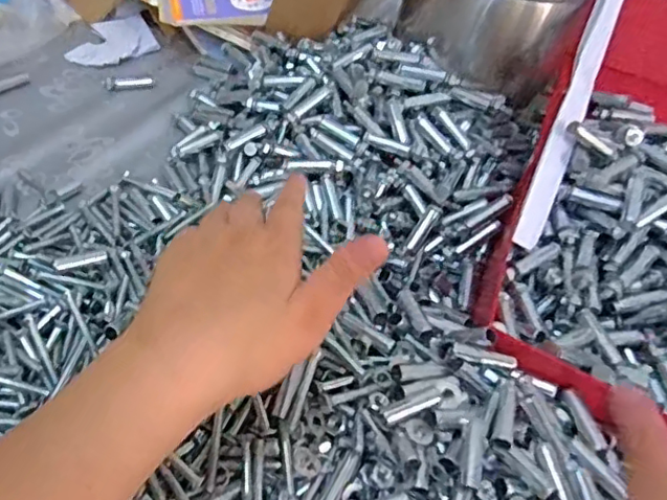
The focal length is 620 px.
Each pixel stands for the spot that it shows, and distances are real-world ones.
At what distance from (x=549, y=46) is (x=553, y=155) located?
0.141 m

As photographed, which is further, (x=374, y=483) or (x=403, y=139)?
(x=403, y=139)

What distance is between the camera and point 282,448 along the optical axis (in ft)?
1.242

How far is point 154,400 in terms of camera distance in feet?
0.806

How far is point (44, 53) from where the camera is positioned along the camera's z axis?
0.603 meters

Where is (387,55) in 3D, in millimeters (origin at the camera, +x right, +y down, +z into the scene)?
(47, -181, 587)

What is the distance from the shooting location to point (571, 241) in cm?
51.8

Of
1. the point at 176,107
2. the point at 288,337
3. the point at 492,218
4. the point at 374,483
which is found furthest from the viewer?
the point at 176,107

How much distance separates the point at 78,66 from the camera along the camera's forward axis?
2.030 feet

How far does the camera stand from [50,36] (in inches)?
23.95

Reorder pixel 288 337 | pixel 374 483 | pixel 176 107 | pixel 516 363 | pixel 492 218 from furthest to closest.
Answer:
pixel 176 107, pixel 492 218, pixel 516 363, pixel 374 483, pixel 288 337

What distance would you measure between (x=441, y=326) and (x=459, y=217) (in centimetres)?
12.2

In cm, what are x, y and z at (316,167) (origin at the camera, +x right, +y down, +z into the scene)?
(-1.7, -7.1, 53.2)

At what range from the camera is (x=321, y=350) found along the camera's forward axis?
413 millimetres

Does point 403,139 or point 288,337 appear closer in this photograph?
point 288,337

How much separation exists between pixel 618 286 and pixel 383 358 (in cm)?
18.8

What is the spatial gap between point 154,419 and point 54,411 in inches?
1.97

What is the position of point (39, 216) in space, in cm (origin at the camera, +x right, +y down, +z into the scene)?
(-24.0, -2.7, 47.4)

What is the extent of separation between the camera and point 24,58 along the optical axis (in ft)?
1.923

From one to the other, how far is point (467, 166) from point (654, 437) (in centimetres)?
31.4

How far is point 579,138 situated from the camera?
1.766ft

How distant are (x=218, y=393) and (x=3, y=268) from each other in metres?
0.257
